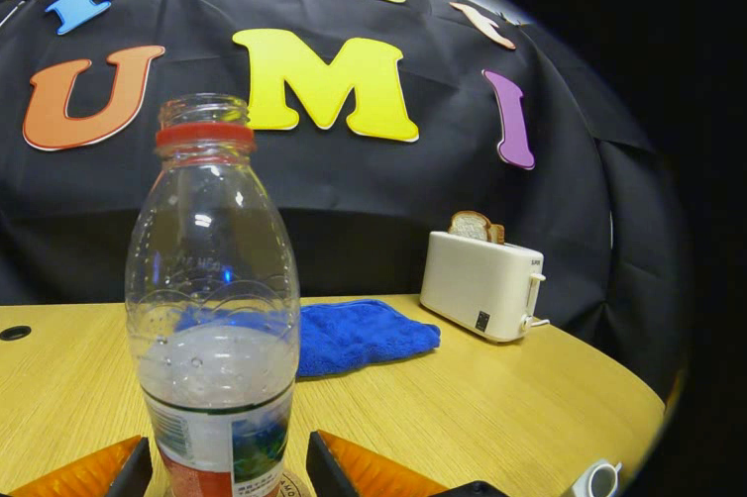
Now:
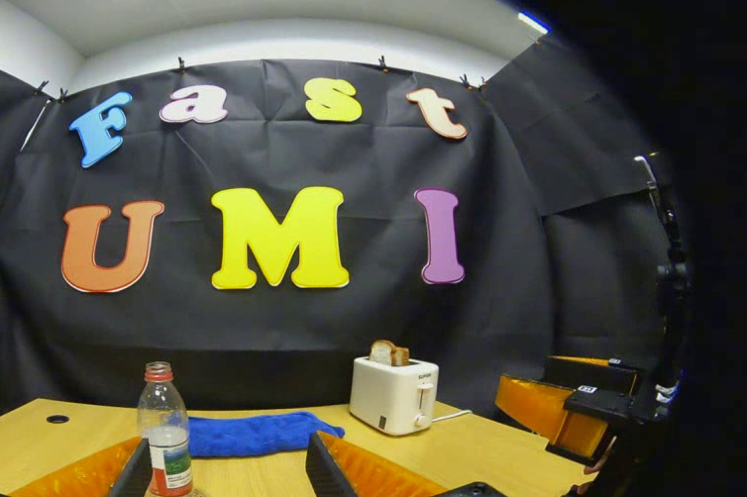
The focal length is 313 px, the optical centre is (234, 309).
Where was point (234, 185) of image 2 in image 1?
[262, 26]
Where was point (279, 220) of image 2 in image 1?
[327, 61]
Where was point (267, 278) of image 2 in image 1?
[314, 119]
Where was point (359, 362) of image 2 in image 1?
[441, 237]
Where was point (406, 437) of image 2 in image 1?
[508, 345]
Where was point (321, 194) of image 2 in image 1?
[375, 46]
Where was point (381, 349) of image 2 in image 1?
[469, 223]
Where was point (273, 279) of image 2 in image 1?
[323, 121]
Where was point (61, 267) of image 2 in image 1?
[23, 130]
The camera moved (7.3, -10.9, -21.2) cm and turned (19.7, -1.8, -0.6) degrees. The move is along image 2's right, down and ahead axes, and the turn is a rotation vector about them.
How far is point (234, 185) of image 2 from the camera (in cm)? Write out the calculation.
Match in image 1: (262, 26)
Lens distortion: too large to triangulate
Depth by eye ~ 75.2 cm
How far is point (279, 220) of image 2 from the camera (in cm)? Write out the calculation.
Match in image 1: (327, 61)
Lens distortion: too large to triangulate
Depth by eye ~ 73.3 cm
